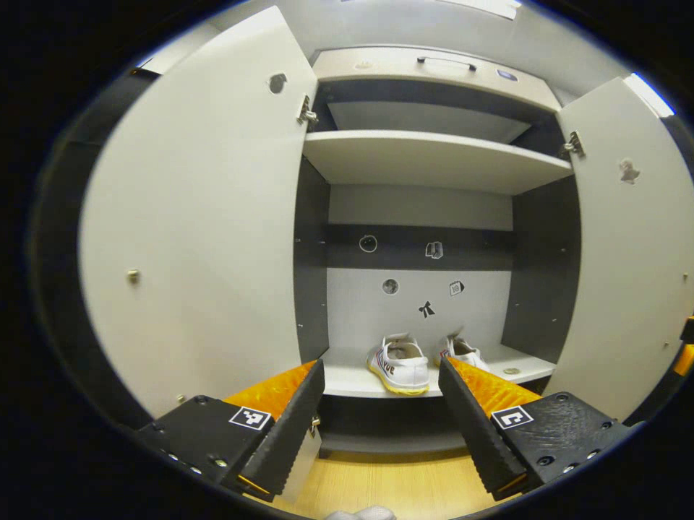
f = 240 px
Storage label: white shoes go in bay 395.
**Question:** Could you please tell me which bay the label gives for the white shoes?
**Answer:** Bay 395

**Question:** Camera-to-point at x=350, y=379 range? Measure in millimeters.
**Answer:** 363mm

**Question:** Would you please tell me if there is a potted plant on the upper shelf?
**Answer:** No, there isn't.

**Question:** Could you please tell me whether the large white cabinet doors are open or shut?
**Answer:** They are open.

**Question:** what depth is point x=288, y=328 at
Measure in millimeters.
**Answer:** 297mm

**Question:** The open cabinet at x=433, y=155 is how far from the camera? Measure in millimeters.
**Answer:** 337mm

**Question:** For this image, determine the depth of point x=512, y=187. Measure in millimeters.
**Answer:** 414mm

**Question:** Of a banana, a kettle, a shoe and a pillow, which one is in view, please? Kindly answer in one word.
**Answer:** Shoe

